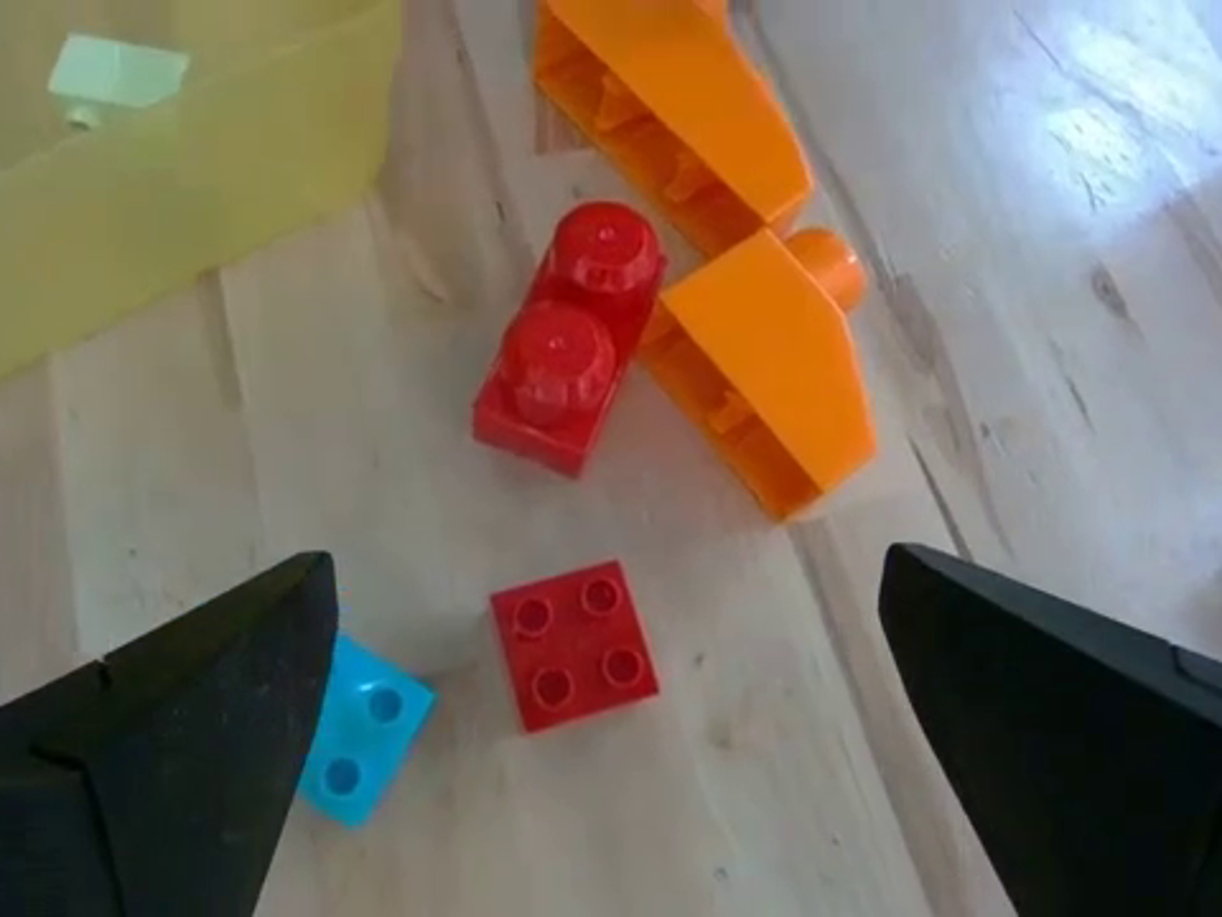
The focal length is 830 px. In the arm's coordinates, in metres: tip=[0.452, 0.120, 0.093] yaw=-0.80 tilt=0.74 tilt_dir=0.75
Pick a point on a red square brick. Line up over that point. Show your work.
Red square brick: at (576, 645)
Where the gripper would land: (591, 671)
Gap right in the picture: about -0.004 m
Gap up in the picture: about 0.005 m
Picture right, in the arm's axes = (cos(yaw), sin(yaw)) = (cos(-0.80), sin(-0.80)) = (0.697, -0.717)
Picture up, in the arm's axes = (-sin(yaw), cos(yaw)) = (0.717, 0.697)
Move = gap right * picture right + gap up * picture up = -0.004 * (0.697, -0.717) + 0.005 * (0.717, 0.697) = (0.001, 0.006) m
Target = tip + move = (0.452, 0.120) + (0.001, 0.006) = (0.453, 0.126) m
Distance to move = sqrt(0.001^2 + 0.006^2) = 0.006 m
Lined up before the move (within 0.02 m)? 0.006 < 0.02, so yes
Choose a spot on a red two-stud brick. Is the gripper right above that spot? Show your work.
Red two-stud brick: at (566, 345)
Where the gripper would land: (591, 671)
Gap right in the picture: about -0.007 m
Gap up in the picture: about 0.071 m
Picture right, in the arm's axes = (cos(yaw), sin(yaw)) = (cos(-0.80), sin(-0.80)) = (0.697, -0.717)
Picture up, in the arm's axes = (-sin(yaw), cos(yaw)) = (0.717, 0.697)
Move = gap right * picture right + gap up * picture up = -0.007 * (0.697, -0.717) + 0.071 * (0.717, 0.697) = (0.046, 0.055) m
Target = tip + move = (0.452, 0.120) + (0.046, 0.055) = (0.498, 0.175) m
Distance to move = sqrt(0.046^2 + 0.055^2) = 0.072 m
Lined up (within 0.02 m)? 0.072 >= 0.02, so no
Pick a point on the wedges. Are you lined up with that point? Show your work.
Wedges: at (731, 281)
Where the gripper would land: (591, 671)
Gap right in the picture: about 0.035 m
Gap up in the picture: about 0.094 m
Picture right, in the arm's axes = (cos(yaw), sin(yaw)) = (cos(-0.80), sin(-0.80)) = (0.697, -0.717)
Picture up, in the arm's axes = (-sin(yaw), cos(yaw)) = (0.717, 0.697)
Move = gap right * picture right + gap up * picture up = 0.035 * (0.697, -0.717) + 0.094 * (0.717, 0.697) = (0.092, 0.040) m
Target = tip + move = (0.452, 0.120) + (0.092, 0.040) = (0.544, 0.160) m
Distance to move = sqrt(0.092^2 + 0.040^2) = 0.100 m
Lined up (within 0.02 m)? 0.100 >= 0.02, so no
